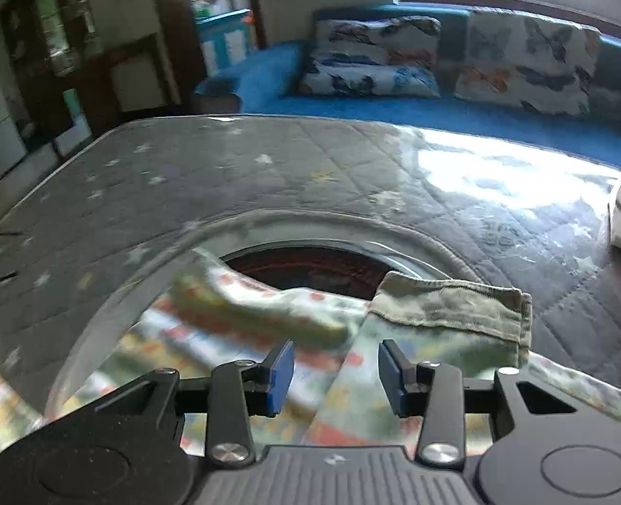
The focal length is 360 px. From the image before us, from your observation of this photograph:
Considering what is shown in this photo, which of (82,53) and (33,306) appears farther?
(82,53)

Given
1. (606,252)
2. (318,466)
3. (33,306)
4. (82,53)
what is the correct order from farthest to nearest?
1. (82,53)
2. (33,306)
3. (606,252)
4. (318,466)

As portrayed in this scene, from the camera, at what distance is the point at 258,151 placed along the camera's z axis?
1.378 ft

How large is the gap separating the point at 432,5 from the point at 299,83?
802mm

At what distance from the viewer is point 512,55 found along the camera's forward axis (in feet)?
3.887

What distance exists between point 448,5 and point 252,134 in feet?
5.268

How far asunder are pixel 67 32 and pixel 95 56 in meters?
0.873

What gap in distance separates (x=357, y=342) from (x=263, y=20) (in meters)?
2.142

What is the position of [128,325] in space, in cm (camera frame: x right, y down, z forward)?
(-14.0, 5.5, 24.7)

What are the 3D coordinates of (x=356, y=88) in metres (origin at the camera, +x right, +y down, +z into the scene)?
(0.187, -0.696, 1.407)

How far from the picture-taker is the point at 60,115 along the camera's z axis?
333.4 cm

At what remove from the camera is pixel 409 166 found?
1.140 feet

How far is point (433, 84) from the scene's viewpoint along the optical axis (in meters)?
1.365

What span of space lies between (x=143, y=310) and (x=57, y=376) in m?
0.093

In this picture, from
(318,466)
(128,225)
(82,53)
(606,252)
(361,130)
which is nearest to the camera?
(318,466)

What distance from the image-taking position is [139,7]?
1968mm

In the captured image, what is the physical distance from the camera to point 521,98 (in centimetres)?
121.9

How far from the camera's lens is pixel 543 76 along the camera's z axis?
1.148 meters

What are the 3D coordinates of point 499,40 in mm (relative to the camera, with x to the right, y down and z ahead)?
(794, -924, 1190)

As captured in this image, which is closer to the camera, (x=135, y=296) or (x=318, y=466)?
(x=318, y=466)

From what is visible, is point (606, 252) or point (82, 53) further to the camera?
point (82, 53)

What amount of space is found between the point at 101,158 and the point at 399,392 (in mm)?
612

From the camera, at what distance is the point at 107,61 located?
2200 millimetres
